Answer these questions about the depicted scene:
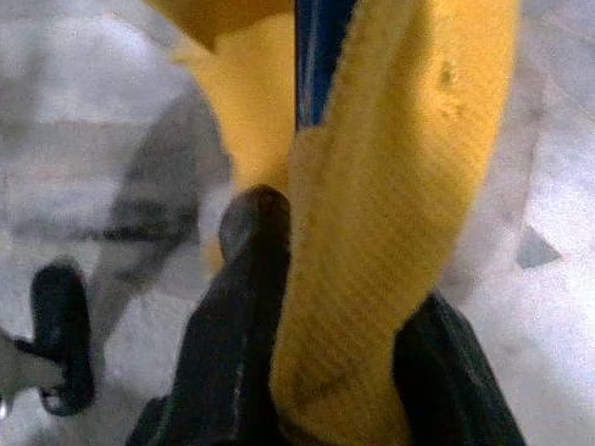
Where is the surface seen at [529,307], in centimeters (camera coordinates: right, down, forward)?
(29.3, 10.6, 64.5)

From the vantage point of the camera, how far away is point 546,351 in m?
0.645

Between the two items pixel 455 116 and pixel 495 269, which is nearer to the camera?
pixel 455 116

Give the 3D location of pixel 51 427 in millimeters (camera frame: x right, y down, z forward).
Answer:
(-326, 271, 646)

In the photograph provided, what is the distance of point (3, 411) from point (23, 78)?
44.1cm

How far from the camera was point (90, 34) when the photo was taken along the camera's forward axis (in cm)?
64.9

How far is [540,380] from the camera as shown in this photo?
2.120ft

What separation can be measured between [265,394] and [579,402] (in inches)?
28.16

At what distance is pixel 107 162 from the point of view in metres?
0.647

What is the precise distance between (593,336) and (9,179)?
793 millimetres

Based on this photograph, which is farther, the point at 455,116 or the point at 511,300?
the point at 511,300

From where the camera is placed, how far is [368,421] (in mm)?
60

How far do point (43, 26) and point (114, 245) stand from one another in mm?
324

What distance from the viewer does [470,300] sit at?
2.117ft

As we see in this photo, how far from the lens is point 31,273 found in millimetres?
649

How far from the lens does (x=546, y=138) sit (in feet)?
2.107

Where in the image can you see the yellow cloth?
(391, 213)
